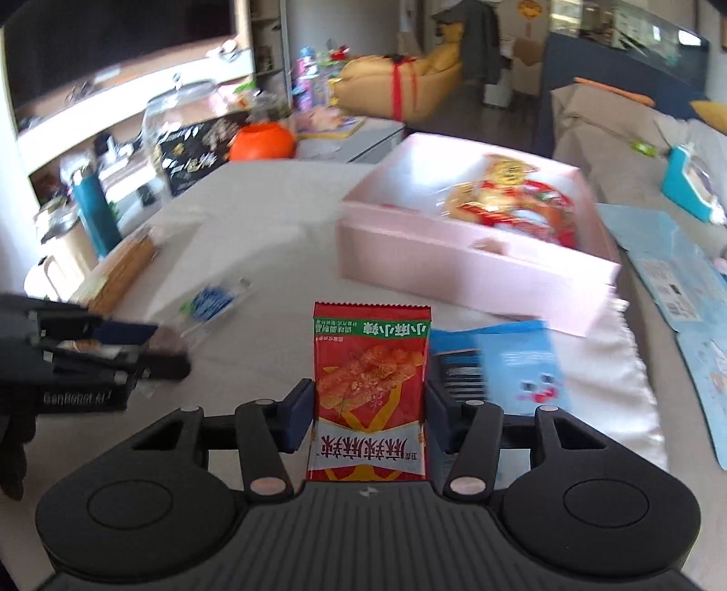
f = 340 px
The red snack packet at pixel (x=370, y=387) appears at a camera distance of 0.12 m.
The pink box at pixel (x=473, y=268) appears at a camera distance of 0.22 m.
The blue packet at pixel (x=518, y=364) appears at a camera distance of 0.18 m.
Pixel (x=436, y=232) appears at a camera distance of 0.21 m.
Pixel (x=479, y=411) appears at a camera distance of 0.09 m.
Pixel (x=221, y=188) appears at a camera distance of 0.41 m.
